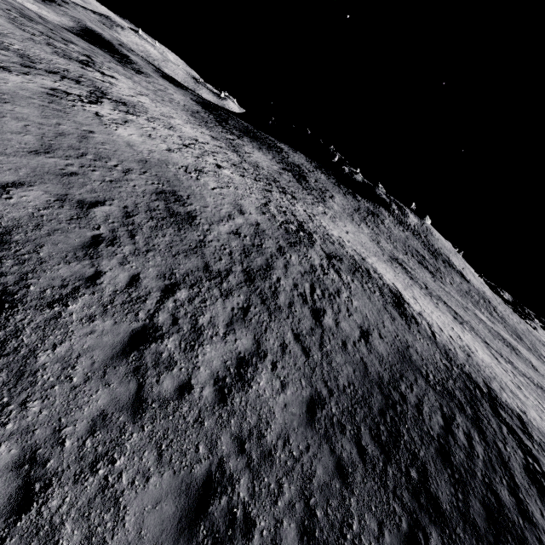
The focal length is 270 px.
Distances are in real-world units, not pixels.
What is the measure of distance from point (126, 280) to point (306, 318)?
7.60 m

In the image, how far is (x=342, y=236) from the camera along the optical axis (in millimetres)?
33250

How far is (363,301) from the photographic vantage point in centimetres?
1738

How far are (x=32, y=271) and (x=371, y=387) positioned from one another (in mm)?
12212

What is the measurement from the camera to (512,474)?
36.4 feet

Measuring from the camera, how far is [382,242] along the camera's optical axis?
51.2 metres

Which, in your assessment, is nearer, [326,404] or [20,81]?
[326,404]

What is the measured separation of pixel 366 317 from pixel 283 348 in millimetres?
7441

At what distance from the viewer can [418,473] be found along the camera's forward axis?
29.3 ft

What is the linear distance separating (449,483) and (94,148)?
2046 centimetres

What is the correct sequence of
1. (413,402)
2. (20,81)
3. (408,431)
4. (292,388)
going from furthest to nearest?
(20,81), (413,402), (408,431), (292,388)

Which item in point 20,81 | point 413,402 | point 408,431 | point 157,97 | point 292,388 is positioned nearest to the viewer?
point 292,388

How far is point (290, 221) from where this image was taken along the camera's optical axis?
2284 cm

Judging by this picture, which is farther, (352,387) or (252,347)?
(352,387)

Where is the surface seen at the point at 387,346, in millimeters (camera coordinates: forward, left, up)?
(14391, -6094, -3890)

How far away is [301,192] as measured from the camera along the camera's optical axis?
43.8 m

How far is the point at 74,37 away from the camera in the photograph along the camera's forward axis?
39500mm

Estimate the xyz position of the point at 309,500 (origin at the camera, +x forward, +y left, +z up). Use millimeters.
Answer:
(6754, -918, -5646)

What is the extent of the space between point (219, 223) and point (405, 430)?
12698 mm

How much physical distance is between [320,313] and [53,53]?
28.2 meters

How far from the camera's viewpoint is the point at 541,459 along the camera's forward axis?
13.1 meters

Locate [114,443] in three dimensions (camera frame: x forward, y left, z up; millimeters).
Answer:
(5730, 3322, -3590)
